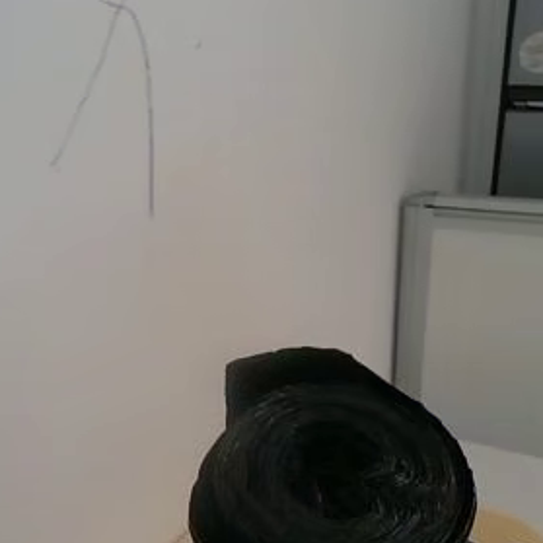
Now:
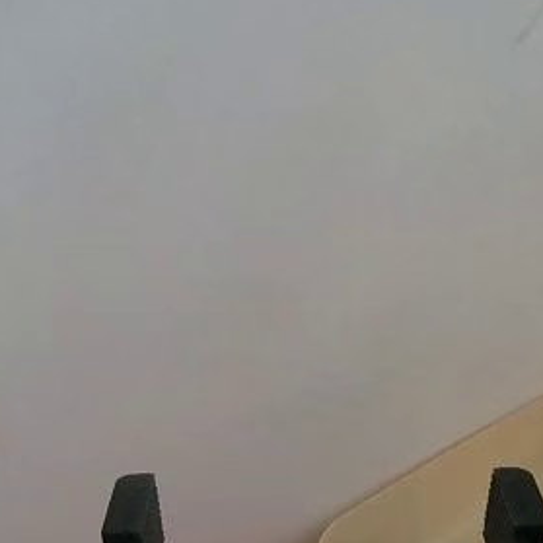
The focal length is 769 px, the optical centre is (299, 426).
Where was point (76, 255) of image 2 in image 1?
out of view
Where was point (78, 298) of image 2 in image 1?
out of view
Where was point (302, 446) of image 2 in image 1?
out of view
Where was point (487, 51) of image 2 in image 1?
[17, 178]
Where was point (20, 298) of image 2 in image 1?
out of view
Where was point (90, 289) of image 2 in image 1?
out of view
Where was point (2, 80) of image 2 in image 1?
out of view
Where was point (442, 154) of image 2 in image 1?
out of view
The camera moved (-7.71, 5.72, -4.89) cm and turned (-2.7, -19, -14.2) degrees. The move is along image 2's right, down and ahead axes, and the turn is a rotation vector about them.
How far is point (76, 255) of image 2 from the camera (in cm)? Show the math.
Same point in image 1: out of view, so can't triangulate
Depth ≈ 29.4 cm
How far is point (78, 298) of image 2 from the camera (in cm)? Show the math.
Same point in image 1: out of view, so can't triangulate
Depth ≈ 30.2 cm
